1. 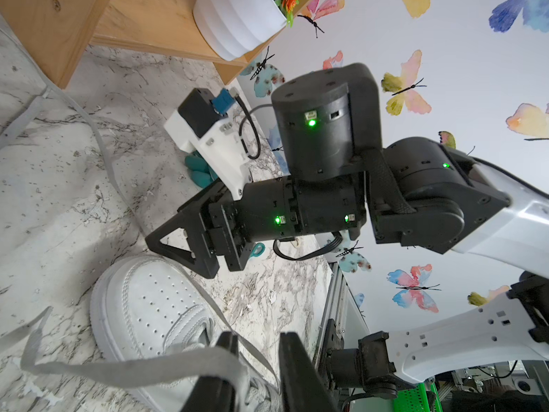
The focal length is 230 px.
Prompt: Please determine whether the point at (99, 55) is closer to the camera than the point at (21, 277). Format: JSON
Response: {"estimate": false}

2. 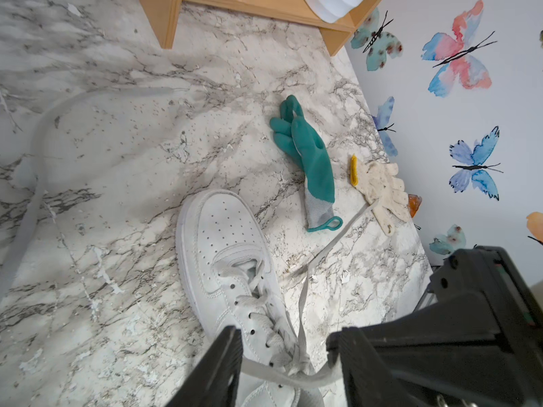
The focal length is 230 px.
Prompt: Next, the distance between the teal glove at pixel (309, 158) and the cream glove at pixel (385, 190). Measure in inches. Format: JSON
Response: {"estimate_in": 9.6}

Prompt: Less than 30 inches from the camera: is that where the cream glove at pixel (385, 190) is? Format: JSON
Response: {"estimate": true}

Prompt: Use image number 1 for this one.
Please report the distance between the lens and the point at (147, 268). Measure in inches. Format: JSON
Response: {"estimate_in": 7.9}

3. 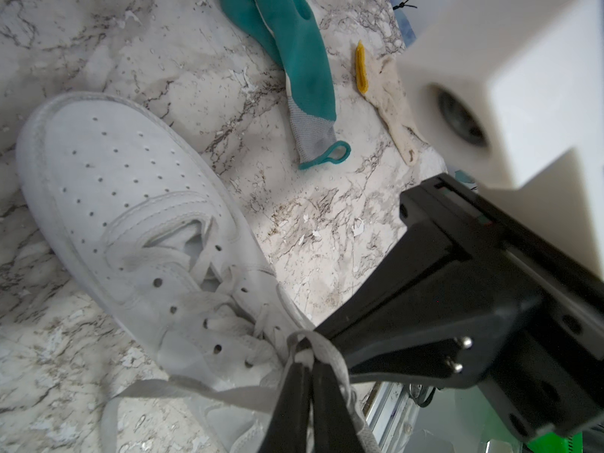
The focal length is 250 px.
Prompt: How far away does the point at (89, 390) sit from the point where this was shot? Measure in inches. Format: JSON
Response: {"estimate_in": 5.9}

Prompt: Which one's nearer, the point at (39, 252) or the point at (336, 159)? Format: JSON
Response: {"estimate": "point at (39, 252)"}

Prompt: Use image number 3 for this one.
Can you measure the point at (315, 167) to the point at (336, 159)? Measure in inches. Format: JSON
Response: {"estimate_in": 1.0}

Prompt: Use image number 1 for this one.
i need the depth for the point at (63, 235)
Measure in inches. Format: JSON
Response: {"estimate_in": 7.7}

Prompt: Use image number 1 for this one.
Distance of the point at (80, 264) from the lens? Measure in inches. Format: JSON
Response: {"estimate_in": 7.8}

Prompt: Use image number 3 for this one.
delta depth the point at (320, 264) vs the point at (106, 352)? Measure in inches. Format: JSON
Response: {"estimate_in": 4.4}

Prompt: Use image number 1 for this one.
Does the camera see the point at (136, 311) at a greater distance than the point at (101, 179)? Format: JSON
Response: {"estimate": false}

